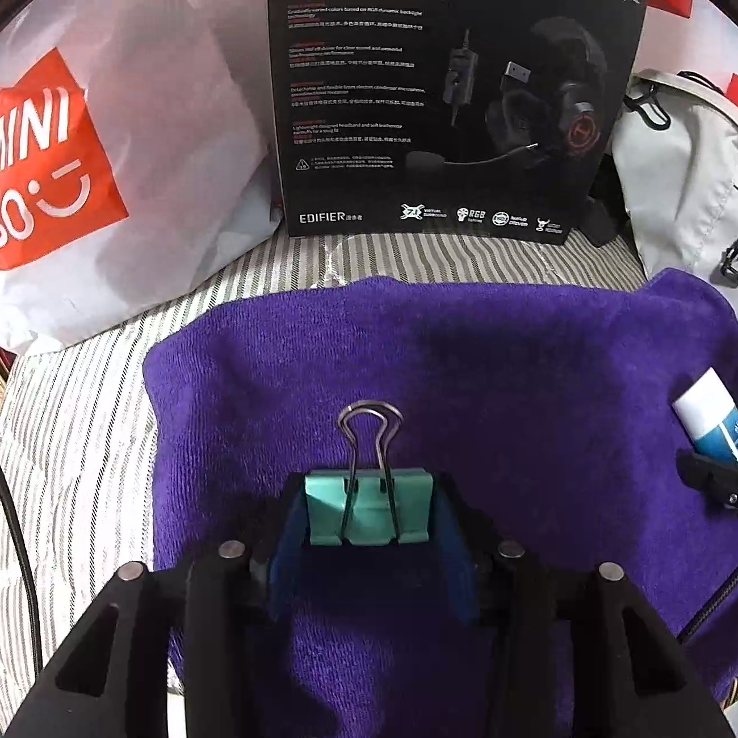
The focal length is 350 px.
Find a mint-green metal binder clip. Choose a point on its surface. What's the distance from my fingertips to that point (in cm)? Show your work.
Where the fingertips would meet: at (370, 485), depth: about 13.1 cm
Mint-green metal binder clip: at (380, 506), depth: about 10.9 cm
Ahead = object depth - fingertip depth = 10.9 - 13.1 = -2.2 cm
Right of the fingertips: about 0.3 cm
Down from the fingertips: about 0.1 cm
Straight-line distance = sqrt(ahead^2 + right^2 + down^2) = sqrt((-2.2)^2 + 0.3^2 + 0.1^2) = 2.2 cm
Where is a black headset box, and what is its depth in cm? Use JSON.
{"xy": [447, 116], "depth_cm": 14.3}
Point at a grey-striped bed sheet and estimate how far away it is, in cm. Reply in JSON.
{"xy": [74, 431], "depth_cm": 13.8}
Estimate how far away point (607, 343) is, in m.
0.16
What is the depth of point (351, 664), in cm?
9.4
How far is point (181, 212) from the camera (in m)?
0.13
